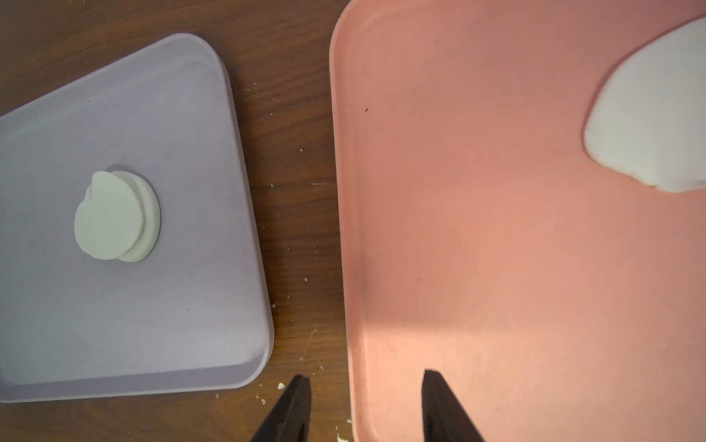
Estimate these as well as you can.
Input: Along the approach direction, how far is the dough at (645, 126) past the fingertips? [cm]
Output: 6.8
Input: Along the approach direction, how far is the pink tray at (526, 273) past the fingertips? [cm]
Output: 4.9
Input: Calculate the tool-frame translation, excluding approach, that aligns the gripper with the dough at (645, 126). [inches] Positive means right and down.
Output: (+5.7, -3.0)
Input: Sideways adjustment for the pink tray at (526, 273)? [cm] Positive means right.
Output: +9.6
